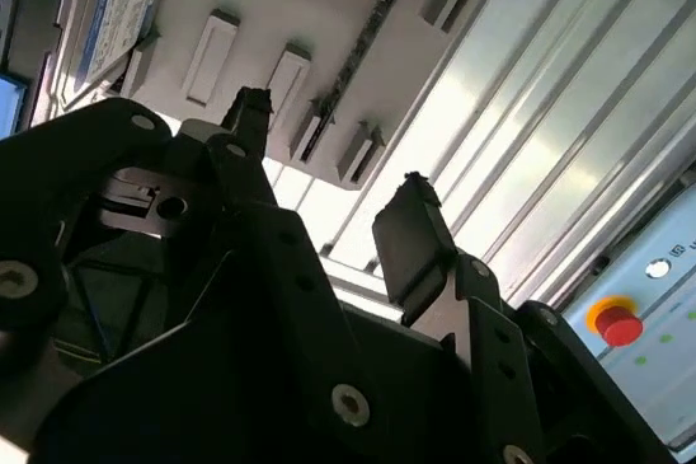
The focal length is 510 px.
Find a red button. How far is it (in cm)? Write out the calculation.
Location: (620, 327)
Edge pixels: (603, 311), (634, 341)
Size in pixels = √((634 − 603)² + (341 − 311)²) = 43 px
Physical size ≈ 3.0 cm
Distance from the camera = focal length × physical size ÷ size in pixels = 510 × 3.0 ÷ 43 = 35.6 cm
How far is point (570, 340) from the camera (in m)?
0.108
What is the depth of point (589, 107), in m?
0.336
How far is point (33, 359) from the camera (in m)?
0.061
